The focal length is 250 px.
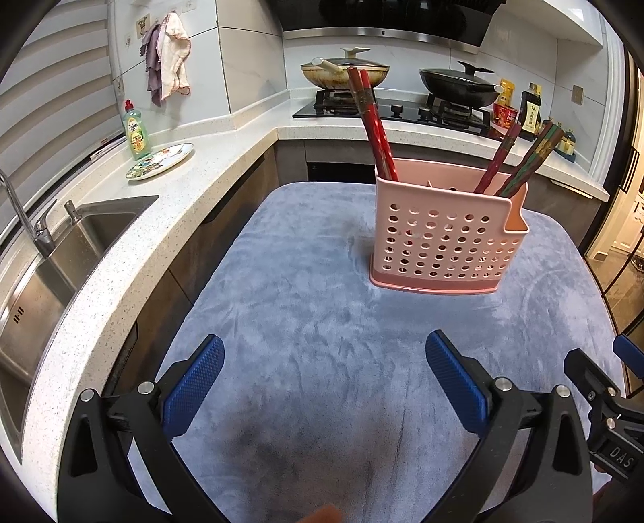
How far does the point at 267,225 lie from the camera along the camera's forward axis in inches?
16.09

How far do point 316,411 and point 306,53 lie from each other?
51.22 inches

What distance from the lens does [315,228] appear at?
39.2cm

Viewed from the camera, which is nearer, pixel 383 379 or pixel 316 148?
pixel 383 379

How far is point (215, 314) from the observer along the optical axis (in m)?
0.287

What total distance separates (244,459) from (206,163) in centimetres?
53.2

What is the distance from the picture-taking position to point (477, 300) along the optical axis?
27.1 cm

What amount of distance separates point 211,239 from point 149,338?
220 millimetres

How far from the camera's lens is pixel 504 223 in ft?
0.649

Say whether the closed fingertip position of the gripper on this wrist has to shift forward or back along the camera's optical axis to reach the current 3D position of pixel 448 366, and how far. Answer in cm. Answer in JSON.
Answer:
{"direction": "back", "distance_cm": 4.7}

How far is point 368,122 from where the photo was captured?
21.1 centimetres

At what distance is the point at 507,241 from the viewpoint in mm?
217

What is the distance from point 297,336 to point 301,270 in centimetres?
9.8

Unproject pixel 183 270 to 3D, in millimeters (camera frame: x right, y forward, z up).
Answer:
(-231, 365, -17)

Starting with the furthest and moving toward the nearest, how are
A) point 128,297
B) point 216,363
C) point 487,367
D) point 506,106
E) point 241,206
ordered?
point 506,106
point 241,206
point 128,297
point 487,367
point 216,363

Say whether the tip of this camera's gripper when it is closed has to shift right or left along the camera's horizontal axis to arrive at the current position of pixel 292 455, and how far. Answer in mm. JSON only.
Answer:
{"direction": "left", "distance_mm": 27}

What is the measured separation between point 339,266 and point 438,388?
7.79 inches

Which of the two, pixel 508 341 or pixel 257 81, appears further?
pixel 257 81

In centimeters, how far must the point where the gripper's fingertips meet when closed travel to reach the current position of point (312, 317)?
15.2

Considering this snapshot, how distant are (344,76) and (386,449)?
0.877 meters

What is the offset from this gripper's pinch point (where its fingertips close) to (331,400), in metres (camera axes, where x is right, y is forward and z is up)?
(0.009, 0.080, -0.098)

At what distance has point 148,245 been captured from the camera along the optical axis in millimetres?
284

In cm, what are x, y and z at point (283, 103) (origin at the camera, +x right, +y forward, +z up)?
(-17.6, 93.4, 70.1)

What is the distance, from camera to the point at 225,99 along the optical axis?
0.579 metres

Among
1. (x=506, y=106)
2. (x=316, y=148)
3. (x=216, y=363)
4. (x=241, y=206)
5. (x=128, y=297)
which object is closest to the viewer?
(x=216, y=363)

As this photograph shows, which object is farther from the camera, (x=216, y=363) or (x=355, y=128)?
(x=355, y=128)

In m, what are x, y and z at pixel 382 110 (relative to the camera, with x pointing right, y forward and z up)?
(0.209, 0.729, 0.523)
